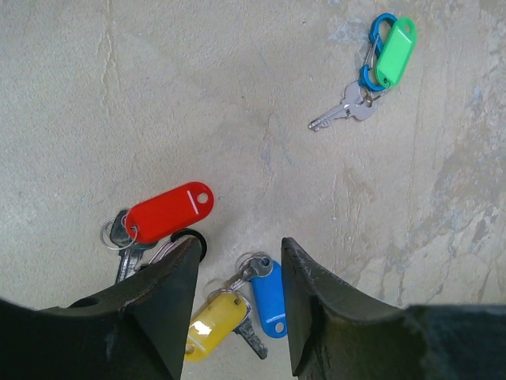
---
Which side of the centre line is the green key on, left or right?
right
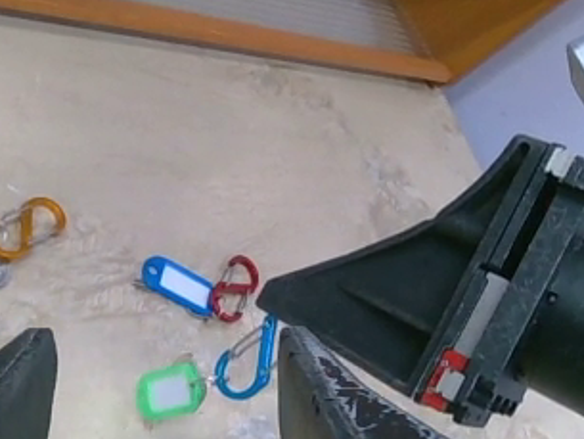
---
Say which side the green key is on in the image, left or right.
left
